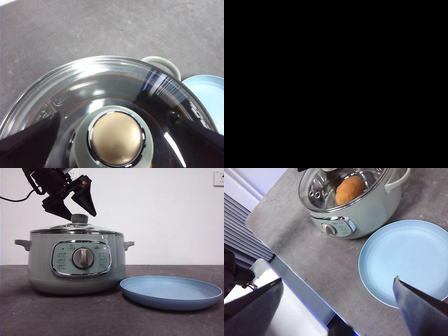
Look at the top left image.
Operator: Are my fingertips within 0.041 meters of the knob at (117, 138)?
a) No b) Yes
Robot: b
